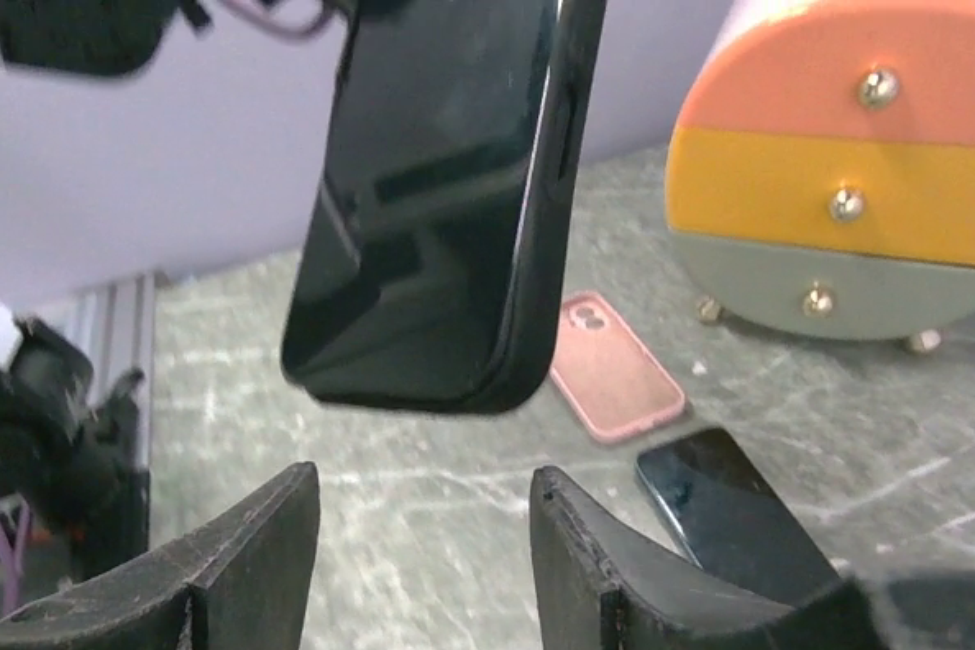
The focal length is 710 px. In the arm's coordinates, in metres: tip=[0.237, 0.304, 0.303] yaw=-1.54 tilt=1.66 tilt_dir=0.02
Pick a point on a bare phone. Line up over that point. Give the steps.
Bare phone: at (742, 537)
Where the gripper would land: (425, 480)
Offset right in the image: about 0.145 m
Offset up in the image: about 0.160 m (measured parallel to the ground, though from here the point appears below the landing spot)
Image right, in the arm's axes = (cos(yaw), sin(yaw)) = (cos(-1.54), sin(-1.54)) = (0.031, -1.000)
Image up, in the arm's axes = (-sin(yaw), cos(yaw)) = (1.000, 0.031)
Move = offset right * image right + offset up * image up = 0.145 * (0.031, -1.000) + 0.160 * (1.000, 0.031) = (0.164, -0.140) m
Target = tip + move = (0.237, 0.304) + (0.164, -0.140) = (0.401, 0.164) m
Length of the move = sqrt(0.164^2 + (-0.140)^2) = 0.216 m
Lined up to begin with (within 0.02 m)? 0.216 >= 0.02, so no
